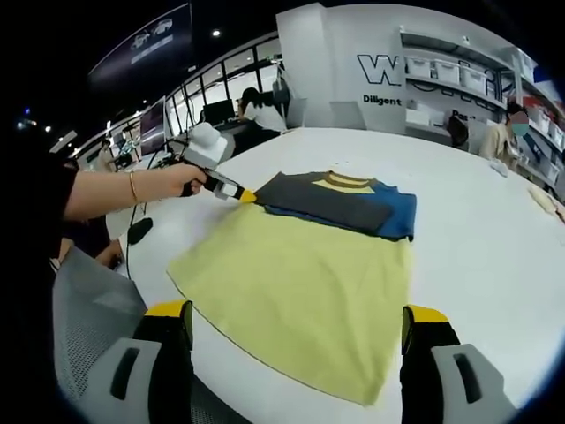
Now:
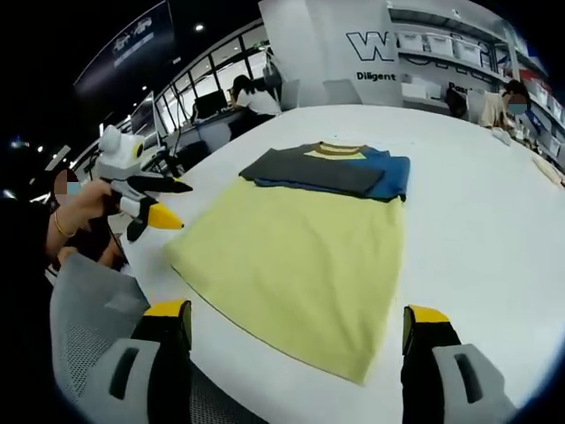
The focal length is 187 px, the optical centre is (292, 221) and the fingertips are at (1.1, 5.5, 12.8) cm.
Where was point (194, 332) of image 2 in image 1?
[196, 335]
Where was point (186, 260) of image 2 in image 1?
[192, 281]
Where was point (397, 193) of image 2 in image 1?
[406, 233]
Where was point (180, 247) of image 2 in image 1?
[186, 267]
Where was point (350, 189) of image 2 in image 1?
[360, 226]
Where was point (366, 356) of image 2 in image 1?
[376, 384]
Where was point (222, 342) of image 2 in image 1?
[226, 361]
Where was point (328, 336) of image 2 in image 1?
[340, 366]
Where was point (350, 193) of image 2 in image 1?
[360, 230]
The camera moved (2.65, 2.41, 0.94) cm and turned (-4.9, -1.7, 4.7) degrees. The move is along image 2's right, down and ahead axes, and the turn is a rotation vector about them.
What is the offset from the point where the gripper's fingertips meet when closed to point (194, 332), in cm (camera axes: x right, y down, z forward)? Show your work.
Same point in image 1: (196, 335)
Lens distortion: too large to triangulate
Depth by eye ≈ 16.9 cm
Right of the camera ≈ -11.6 cm
Down from the camera ≈ 13.2 cm
From the fingertips = (right, down, depth) - fingertips = (-11.6, 13.2, 16.9) - (1.1, 5.5, 12.8) = (-12.7, 7.7, 4.1) cm
Between the fingers? no
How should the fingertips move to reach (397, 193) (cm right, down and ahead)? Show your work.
Same point in image 1: (406, 233)
Lens distortion: too large to triangulate
Depth by eye ≈ 25.0 cm
Right of the camera ≈ 16.0 cm
Down from the camera ≈ -4.3 cm
From the fingertips = (right, down, depth) - fingertips = (16.0, -4.3, 25.0) - (1.1, 5.5, 12.8) = (14.9, -9.8, 12.2) cm
Between the fingers? no
